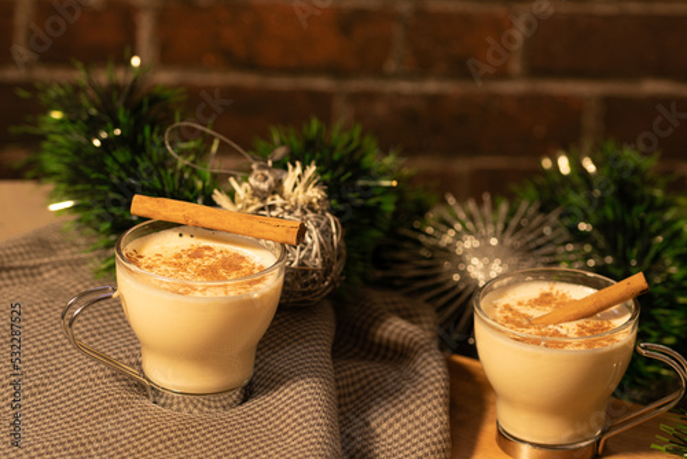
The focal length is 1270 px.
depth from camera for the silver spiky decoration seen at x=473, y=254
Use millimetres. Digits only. 736
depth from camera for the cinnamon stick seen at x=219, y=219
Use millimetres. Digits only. 620
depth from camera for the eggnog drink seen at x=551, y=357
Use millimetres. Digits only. 579
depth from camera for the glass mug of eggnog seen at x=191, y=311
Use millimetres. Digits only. 580
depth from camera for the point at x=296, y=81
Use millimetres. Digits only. 986
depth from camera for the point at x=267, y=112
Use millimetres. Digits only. 993
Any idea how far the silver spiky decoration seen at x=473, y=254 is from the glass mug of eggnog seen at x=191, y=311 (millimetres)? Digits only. 214
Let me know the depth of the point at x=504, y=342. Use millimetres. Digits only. 587
